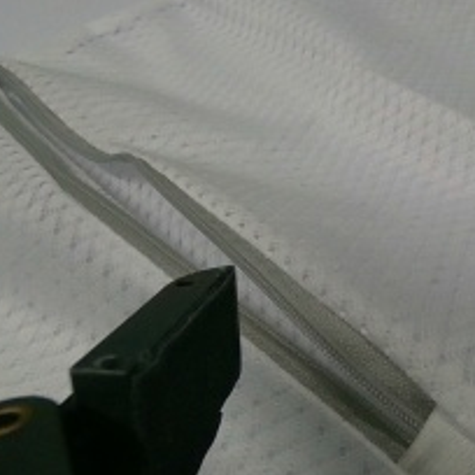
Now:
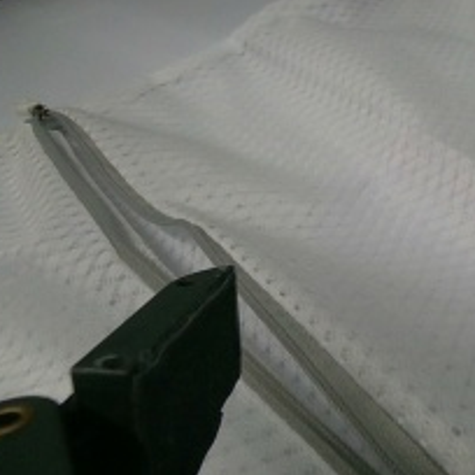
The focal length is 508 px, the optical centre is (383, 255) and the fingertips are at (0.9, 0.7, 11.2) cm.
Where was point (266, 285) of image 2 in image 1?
[225, 217]
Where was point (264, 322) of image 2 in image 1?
[231, 259]
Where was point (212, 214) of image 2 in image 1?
[157, 152]
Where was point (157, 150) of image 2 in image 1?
[97, 95]
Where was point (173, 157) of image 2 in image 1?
[114, 101]
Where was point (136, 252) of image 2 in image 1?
[78, 182]
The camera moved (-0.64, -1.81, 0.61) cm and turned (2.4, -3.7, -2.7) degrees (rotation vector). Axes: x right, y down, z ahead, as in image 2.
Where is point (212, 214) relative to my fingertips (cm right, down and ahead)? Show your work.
Match in image 1: (157, 152)
Lens distortion: small
Corrected for the turn = (157, 152) rotated by (-2.4, 3.7, 2.7) degrees = (201, 167)
Disparity in y = 167 - 214 = -47 px
Pixels from centre = 167 - 255 = -88 px
Depth = (focal length * move down - pixels from centre * move ahead) / disparity = (508 * (-1.81) - (-88) * 0.61) / (-47) = (-919.48 - (-53.68)) / (-47) = -865.8 / (-47) = 18.4 cm
Right of the camera = (x - centre x) * depth / focal length = (212 - 383) * 18.4 / 508 = -6.2 cm
Down from the camera = (y - centre y) * depth / focal length = (214 - 255) * 18.4 / 508 = -1.5 cm
Offset = (right, down, depth) - fingertips = (-6.2, -1.5, 18.4) - (0.9, 0.7, 11.2) = (-7.1, -2.2, 7.2) cm
Is that point where the fingertips would close? no
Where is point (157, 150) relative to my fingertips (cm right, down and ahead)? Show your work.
Match in image 1: (97, 95)
Lens distortion: small
Corrected for the turn = (97, 95) rotated by (-2.4, 3.7, 2.7) degrees = (149, 111)
Disparity in y = 111 - 150 = -39 px
Pixels from centre = 111 - 255 = -144 px
Depth = (focal length * move down - pixels from centre * move ahead) / disparity = (508 * (-1.81) - (-144) * 0.61) / (-39) = (-919.48 - (-87.84)) / (-39) = -831.64 / (-39) = 21.3 cm
Right of the camera ≈ -9.6 cm
Down from the camera ≈ -4.5 cm
Offset = (right, down, depth) - fingertips = (-9.6, -4.5, 21.3) - (0.9, 0.7, 11.2) = (-10.5, -5.2, 10.1) cm
Is that point where the fingertips would close? no
